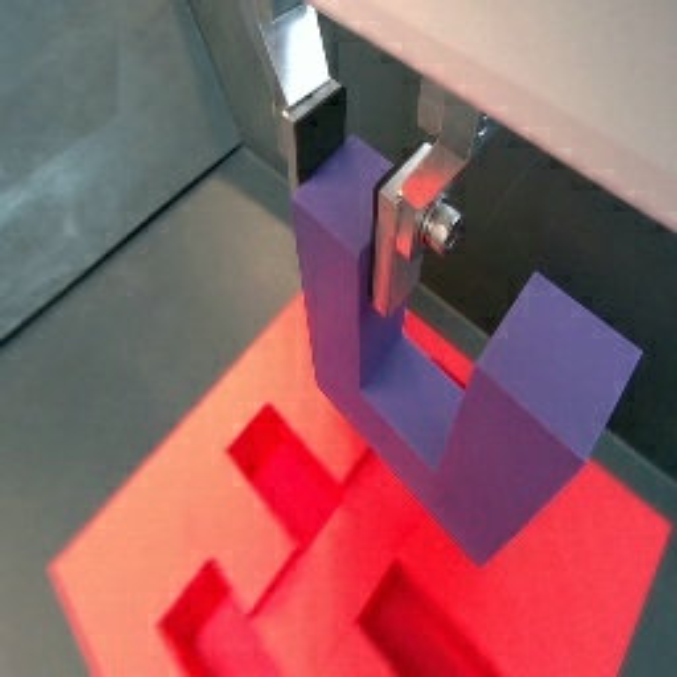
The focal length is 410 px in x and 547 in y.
**Determine whether pixel (366, 416) or pixel (353, 313) is closer to the camera.**
pixel (353, 313)

**what depth is pixel (450, 485) at
Report lengths in cm. Just the number.**
15.9

**For pixel (96, 474) and pixel (54, 316), which is farther from the camera?**
pixel (54, 316)

**whats closer to the camera pixel (487, 479) or pixel (413, 115)**
pixel (487, 479)

**how far is it pixel (366, 416) to pixel (54, 316)
Report lengths in cm. Just the number.**
33.4

**Judging from the image, how far is pixel (413, 115) from pixel (96, 474)? Report lengths in cm. Just the number.**
31.0

